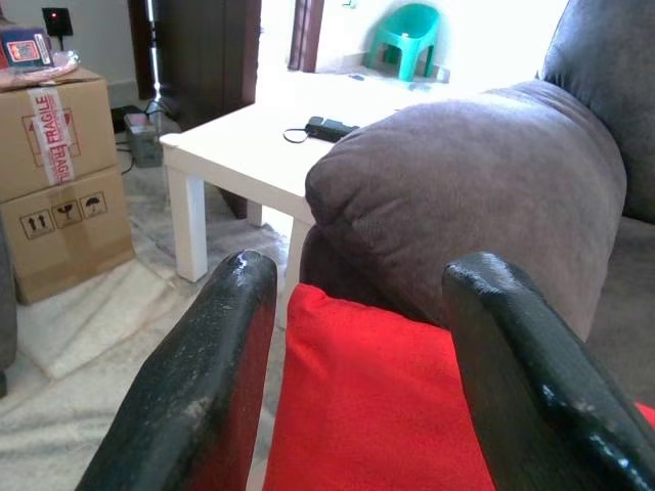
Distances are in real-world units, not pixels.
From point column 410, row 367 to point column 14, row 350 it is 669 mm.
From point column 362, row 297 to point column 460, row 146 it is 156 mm.
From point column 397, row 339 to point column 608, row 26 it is 665 mm.
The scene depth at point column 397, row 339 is 296 mm.
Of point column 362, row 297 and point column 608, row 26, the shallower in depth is point column 362, row 297.
